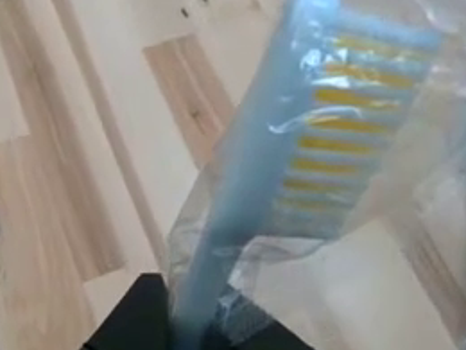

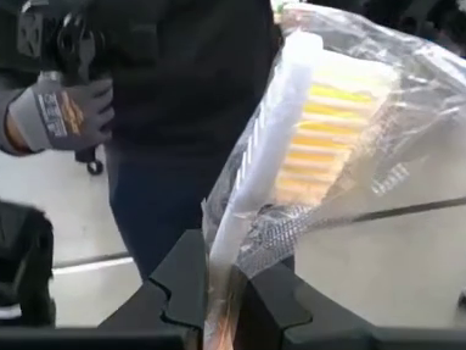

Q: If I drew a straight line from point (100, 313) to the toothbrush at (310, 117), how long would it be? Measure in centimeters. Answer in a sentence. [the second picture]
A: It's about 173.2 cm.
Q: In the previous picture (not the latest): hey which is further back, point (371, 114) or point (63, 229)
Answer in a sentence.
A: My answer is point (63, 229).
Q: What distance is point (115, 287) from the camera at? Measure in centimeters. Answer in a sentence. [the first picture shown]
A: Its depth is about 31.8 cm.
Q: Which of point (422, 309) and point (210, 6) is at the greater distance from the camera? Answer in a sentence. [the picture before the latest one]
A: That would be point (210, 6).
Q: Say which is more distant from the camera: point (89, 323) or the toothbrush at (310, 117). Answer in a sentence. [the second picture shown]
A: Point (89, 323) is further.
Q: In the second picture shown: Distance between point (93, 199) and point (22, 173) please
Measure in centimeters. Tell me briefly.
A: Looks like 71.8 cm.
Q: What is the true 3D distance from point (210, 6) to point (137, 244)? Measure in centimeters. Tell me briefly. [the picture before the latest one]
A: ~18.2 cm
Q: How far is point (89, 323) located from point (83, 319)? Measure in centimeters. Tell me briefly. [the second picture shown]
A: About 3.8 cm apart.
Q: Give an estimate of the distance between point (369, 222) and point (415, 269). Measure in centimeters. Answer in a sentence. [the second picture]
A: The distance is about 41.1 cm.
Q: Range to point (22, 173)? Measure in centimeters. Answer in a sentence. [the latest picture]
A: I'd say 270.5 cm.
